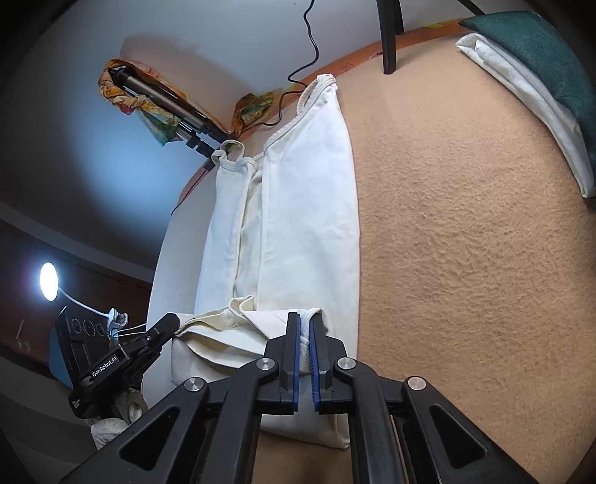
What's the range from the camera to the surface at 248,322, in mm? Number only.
139
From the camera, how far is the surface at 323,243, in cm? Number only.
14.9
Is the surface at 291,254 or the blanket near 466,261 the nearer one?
blanket near 466,261
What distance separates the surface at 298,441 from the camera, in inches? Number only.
4.6
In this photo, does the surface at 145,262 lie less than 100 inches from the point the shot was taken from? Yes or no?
Yes
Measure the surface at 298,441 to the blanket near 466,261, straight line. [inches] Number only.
5.9
